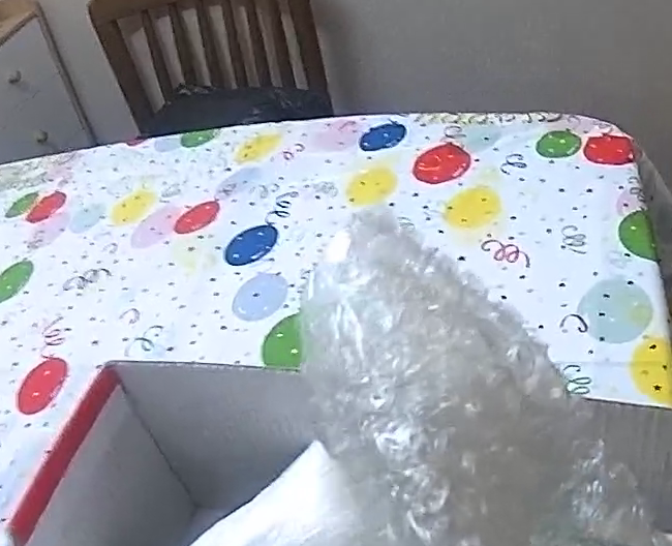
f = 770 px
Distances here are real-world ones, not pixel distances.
The distance separating the point at <583, 382> and the point at <81, 82> is roughly 1.346 meters.
The distance between the lens and the point at <123, 429> is 0.324 meters.
From the look of it, the point at <562, 160> is 0.540 meters from the camera.
From the lens, the point at <620, 412> is about 0.235 meters away.
Between the point at <210, 200> and the point at <81, 82>, the object deeper in the scene is the point at <81, 82>.
The scene depth at the point at <152, 142> is 0.731 meters.
